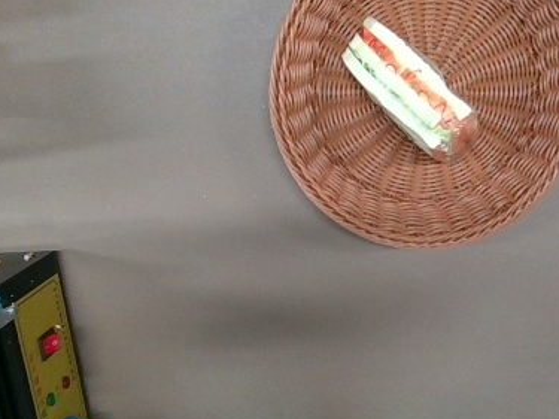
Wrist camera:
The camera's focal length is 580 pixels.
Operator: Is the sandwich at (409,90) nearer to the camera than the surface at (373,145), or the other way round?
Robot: the sandwich at (409,90)
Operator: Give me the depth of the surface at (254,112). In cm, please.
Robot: 60.4 centimeters
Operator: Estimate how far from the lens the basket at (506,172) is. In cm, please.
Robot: 56.7 centimeters
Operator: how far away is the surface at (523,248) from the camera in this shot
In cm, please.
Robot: 60.4 centimeters
